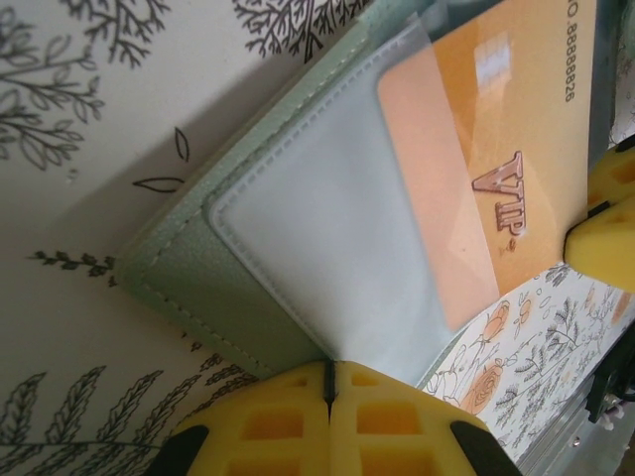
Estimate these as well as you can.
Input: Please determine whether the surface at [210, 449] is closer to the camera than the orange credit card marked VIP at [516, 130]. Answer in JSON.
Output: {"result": true}
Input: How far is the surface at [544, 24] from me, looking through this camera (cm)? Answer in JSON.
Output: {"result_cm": 7.8}
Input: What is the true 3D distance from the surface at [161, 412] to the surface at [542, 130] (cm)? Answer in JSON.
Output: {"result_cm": 10.4}
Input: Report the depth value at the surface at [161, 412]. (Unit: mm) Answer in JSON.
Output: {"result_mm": 72}
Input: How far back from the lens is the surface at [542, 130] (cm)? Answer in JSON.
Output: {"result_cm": 9.3}
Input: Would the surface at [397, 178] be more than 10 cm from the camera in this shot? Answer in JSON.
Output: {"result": false}
